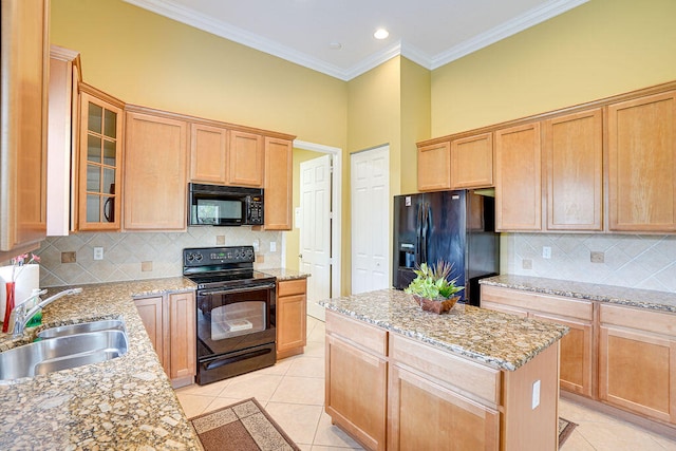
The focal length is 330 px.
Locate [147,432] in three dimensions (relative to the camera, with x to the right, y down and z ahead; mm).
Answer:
(-495, 537, 850)

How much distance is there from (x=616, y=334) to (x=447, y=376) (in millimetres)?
1751

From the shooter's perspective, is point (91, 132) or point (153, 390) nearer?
point (153, 390)

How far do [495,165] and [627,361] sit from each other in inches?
74.1

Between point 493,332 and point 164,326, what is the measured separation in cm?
240

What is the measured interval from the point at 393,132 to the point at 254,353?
283cm

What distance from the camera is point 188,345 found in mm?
2752

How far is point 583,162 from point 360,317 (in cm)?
232

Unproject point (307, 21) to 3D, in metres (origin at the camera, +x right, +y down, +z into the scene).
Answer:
(-0.31, -2.10, 3.37)

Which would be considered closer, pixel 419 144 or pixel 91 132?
pixel 91 132

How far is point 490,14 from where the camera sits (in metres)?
3.28

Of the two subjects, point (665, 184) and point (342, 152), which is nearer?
point (665, 184)

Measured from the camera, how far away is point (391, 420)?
1.74m

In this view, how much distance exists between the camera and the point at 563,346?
102 inches

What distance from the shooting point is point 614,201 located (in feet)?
8.34

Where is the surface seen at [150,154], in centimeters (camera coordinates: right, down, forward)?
(-160, -60, 279)

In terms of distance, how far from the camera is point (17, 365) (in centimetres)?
146

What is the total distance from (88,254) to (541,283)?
3931 millimetres

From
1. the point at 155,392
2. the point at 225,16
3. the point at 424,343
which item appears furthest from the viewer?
the point at 225,16

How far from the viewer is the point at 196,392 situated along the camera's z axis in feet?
9.00

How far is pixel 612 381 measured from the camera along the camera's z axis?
2387mm

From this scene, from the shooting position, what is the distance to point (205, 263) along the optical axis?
3.30m

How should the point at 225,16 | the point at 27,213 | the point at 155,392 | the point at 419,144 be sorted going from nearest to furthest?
the point at 27,213 < the point at 155,392 < the point at 225,16 < the point at 419,144
